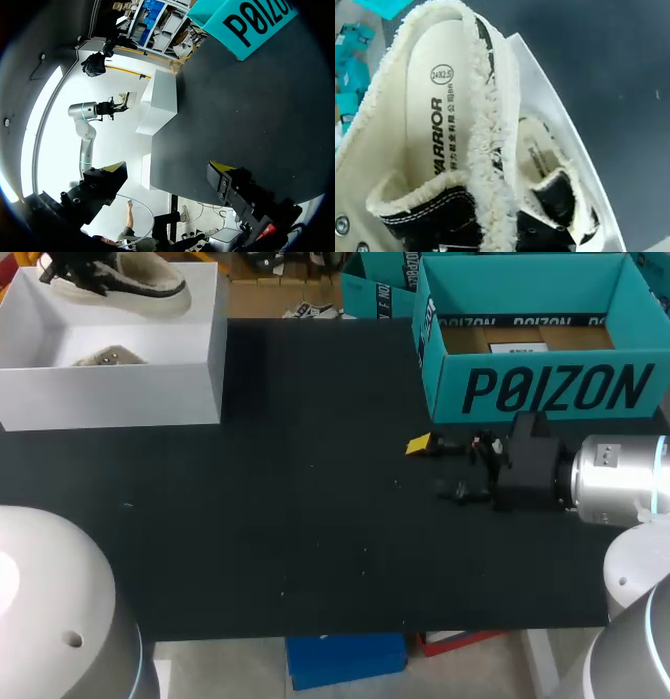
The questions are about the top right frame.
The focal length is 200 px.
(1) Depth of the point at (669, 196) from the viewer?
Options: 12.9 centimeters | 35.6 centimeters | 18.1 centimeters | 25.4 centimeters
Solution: 25.4 centimeters
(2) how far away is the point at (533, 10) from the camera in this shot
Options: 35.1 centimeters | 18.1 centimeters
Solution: 35.1 centimeters
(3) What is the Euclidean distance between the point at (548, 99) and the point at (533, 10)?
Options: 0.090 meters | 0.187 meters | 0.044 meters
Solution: 0.187 meters
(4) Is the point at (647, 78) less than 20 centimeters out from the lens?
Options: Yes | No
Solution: No
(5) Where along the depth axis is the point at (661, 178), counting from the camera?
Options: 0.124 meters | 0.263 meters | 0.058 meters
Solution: 0.263 meters
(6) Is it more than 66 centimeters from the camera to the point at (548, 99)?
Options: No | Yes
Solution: No
